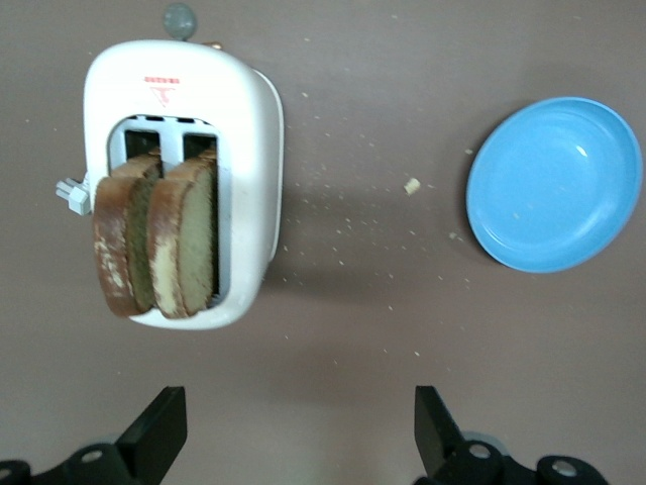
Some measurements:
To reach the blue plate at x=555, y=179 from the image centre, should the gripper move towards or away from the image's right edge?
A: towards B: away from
A: towards
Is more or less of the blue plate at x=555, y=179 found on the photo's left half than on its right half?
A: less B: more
A: less
